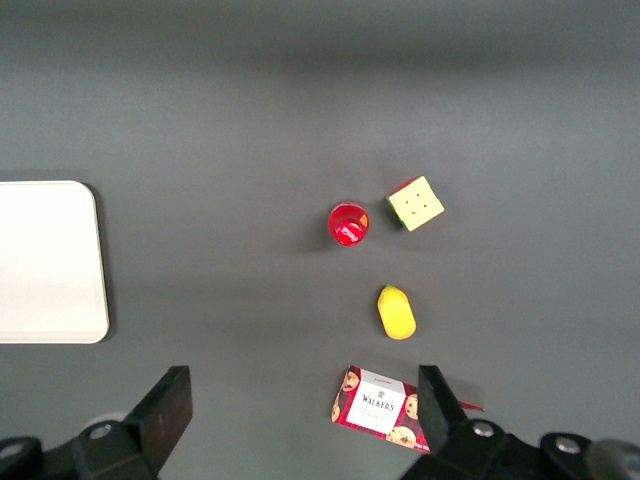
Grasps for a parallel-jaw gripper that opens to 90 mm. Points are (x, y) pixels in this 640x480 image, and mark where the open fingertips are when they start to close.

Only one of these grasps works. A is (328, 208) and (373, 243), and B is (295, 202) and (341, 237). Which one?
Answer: A

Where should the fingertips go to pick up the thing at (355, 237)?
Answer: [[327, 212], [371, 241]]

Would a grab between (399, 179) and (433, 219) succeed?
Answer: Yes

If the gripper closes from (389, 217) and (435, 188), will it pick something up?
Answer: Yes

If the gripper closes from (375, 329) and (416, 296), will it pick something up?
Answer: Yes

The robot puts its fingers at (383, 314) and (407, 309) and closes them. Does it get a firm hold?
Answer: No

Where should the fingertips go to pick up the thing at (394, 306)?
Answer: [[374, 317], [415, 304]]

